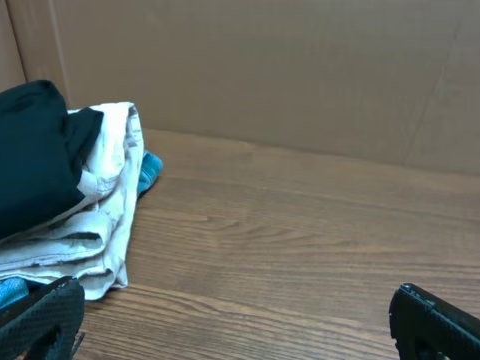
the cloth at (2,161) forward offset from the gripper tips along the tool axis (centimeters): 14.1
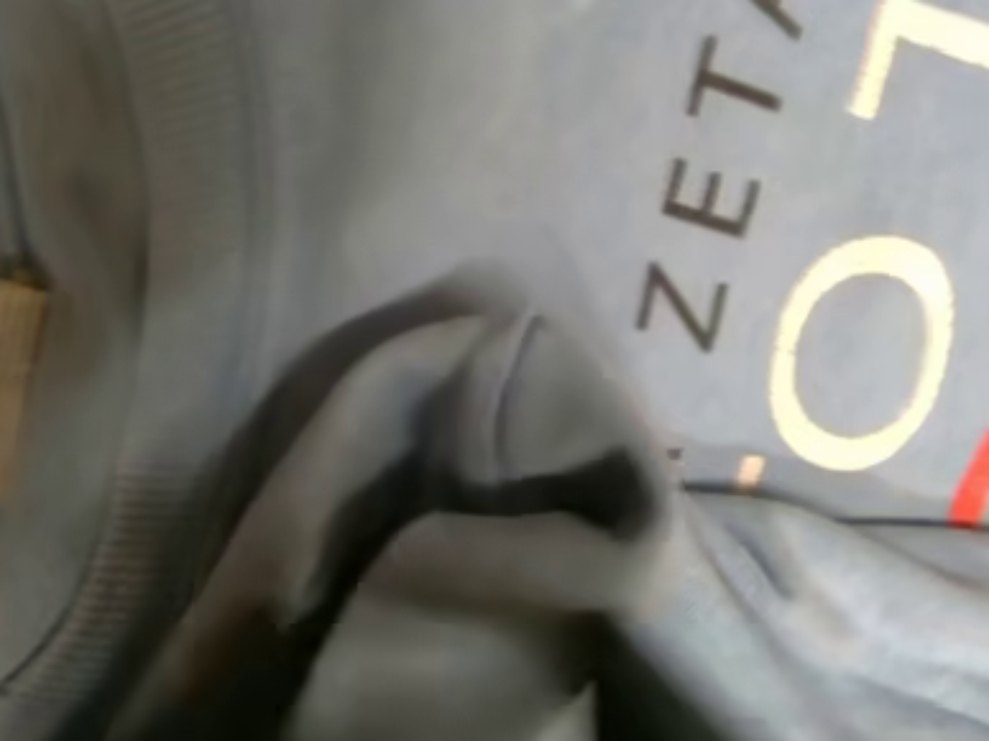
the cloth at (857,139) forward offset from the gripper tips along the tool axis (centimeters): 5.9
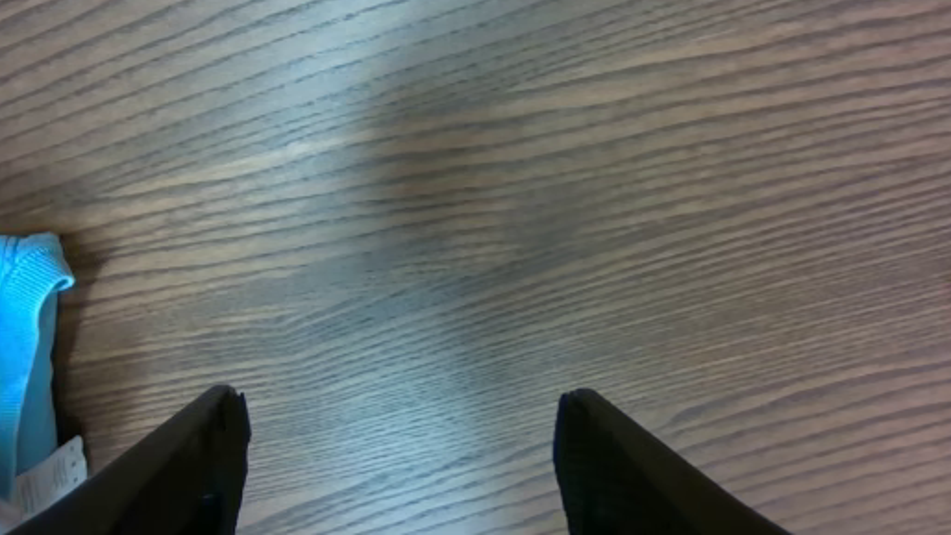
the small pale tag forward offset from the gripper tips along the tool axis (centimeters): 11.8
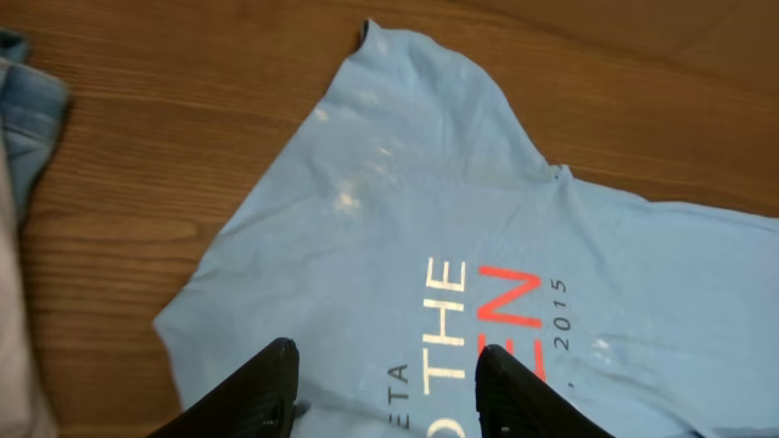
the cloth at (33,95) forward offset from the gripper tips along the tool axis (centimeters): 17.0
